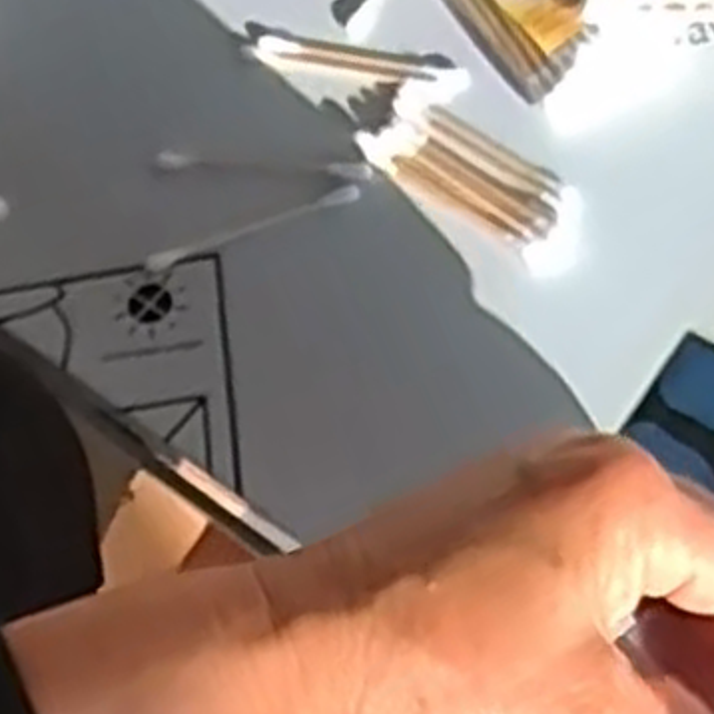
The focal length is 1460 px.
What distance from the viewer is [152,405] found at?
459 millimetres

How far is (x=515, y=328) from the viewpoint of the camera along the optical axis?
0.460m

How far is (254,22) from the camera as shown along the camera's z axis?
1.671ft

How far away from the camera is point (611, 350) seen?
0.450 metres

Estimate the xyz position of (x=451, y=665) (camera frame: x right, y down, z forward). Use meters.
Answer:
(0.018, 0.060, 0.282)

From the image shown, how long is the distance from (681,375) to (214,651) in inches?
8.34

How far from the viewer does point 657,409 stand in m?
0.442

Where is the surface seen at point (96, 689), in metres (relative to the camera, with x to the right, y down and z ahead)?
(-0.049, 0.062, 0.278)

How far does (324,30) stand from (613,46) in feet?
0.334

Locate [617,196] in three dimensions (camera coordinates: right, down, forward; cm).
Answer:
(8.5, -5.2, 46.9)

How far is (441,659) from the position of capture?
28.2 cm

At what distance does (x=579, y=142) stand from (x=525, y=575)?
0.223m

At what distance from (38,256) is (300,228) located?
0.286 feet

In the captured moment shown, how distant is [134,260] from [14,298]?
4.0 cm

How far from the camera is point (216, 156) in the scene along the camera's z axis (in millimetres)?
492

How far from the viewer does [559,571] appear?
0.290 metres

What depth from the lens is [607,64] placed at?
0.476m
